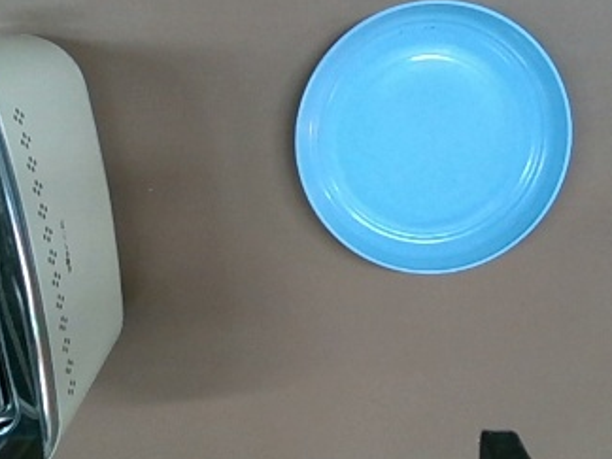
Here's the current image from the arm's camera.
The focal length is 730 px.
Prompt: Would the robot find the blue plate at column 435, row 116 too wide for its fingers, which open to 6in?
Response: Yes

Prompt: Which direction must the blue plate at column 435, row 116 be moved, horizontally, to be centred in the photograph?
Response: Left

